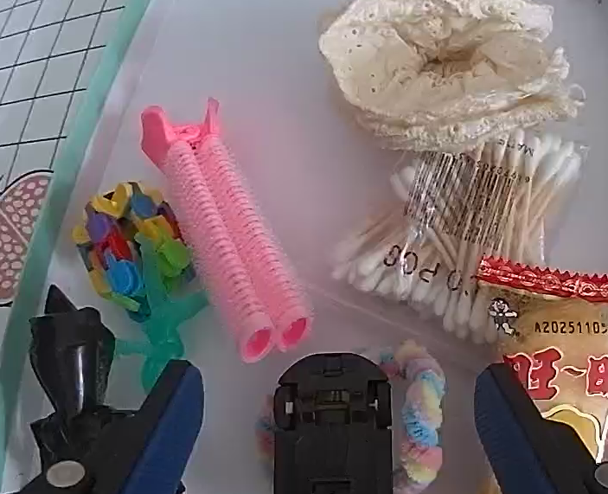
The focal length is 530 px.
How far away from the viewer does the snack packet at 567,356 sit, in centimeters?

12.4 centimeters

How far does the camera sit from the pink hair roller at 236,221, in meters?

0.174 meters

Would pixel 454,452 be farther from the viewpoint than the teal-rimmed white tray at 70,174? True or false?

false

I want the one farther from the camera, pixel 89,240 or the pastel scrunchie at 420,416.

pixel 89,240

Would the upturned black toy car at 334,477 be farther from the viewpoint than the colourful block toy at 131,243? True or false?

false

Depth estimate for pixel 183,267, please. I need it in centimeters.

18.7 centimeters

